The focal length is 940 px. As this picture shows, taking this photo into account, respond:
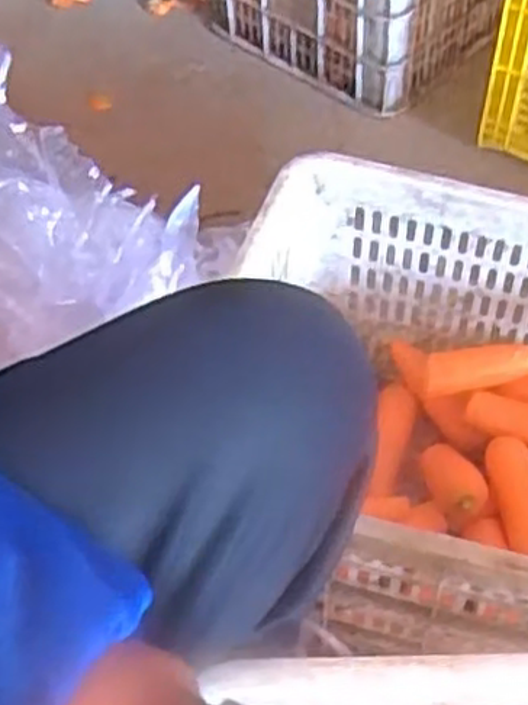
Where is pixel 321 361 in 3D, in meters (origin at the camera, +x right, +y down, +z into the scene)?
(0.029, 0.005, 0.449)

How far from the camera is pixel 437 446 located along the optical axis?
92.3 centimetres

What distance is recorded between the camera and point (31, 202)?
77.7 centimetres

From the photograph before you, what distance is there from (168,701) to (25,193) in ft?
1.788

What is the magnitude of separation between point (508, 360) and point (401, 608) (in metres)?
0.308

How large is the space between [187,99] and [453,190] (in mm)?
715

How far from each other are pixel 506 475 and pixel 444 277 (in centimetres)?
19.7

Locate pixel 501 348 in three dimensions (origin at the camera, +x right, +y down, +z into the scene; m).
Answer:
(0.234, -0.003, 0.901)

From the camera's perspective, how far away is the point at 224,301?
0.463 meters

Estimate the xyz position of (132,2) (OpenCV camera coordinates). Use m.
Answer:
(-0.191, -0.528, 1.494)

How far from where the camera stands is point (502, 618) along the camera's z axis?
656mm

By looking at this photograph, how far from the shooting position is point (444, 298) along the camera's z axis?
906 millimetres

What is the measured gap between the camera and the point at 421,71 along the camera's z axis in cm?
133.9

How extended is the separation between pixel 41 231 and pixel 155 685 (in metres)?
0.506

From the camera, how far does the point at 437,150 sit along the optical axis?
1.268 meters

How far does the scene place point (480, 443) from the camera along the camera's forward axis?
88.9 centimetres

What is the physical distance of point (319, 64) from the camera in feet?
4.330

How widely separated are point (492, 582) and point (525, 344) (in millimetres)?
358
